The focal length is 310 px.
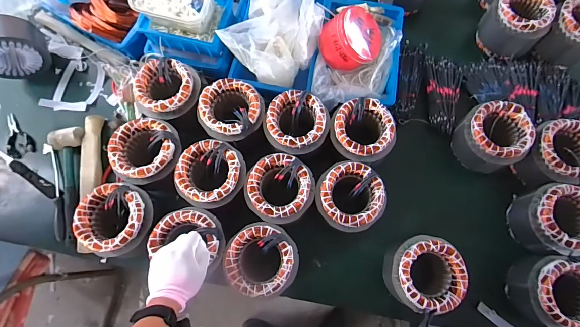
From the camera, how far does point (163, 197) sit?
813 mm

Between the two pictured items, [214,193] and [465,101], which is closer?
[214,193]

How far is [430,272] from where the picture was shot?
2.426 feet

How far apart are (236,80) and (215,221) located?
31.2cm

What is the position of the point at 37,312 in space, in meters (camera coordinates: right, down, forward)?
(-1.117, 0.659, 1.476)

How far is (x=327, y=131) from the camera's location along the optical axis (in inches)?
27.81

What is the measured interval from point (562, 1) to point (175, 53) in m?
1.029

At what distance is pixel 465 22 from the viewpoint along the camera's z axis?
2.983 feet

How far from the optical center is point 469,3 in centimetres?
93.4

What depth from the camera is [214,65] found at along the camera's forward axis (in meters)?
0.811

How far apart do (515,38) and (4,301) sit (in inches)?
64.49

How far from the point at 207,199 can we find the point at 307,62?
396 mm

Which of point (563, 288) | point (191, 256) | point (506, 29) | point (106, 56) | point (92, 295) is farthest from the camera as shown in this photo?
point (92, 295)

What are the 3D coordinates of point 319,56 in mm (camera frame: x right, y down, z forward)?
(75, -264, 772)

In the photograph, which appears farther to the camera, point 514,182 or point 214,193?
point 514,182

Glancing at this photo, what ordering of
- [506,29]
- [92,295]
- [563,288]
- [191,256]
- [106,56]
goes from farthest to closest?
[92,295] → [106,56] → [506,29] → [563,288] → [191,256]

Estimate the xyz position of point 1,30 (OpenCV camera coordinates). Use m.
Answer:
(-0.704, -0.327, 0.814)

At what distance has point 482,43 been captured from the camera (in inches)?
33.86

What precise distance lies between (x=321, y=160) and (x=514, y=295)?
0.547 meters

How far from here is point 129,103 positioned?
2.758 ft

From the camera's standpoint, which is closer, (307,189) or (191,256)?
(191,256)

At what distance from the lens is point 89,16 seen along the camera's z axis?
877 millimetres

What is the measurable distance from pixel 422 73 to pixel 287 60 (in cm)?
37.7
